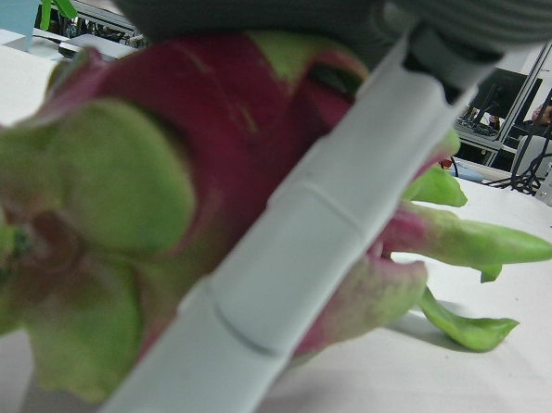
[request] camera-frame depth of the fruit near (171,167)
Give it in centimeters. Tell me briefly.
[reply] Close to 8.1 cm.
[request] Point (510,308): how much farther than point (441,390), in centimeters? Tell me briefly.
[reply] Something like 8.5 cm.
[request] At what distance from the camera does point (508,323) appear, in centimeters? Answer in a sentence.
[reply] I'd say 20.9 cm.
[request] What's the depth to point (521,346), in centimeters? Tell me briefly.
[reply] Close to 21.8 cm.
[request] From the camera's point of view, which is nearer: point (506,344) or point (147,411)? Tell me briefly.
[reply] Point (147,411), by the look of it.
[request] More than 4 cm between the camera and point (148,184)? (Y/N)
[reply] Y
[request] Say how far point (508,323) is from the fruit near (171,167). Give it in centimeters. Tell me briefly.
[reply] roughly 19.6 cm
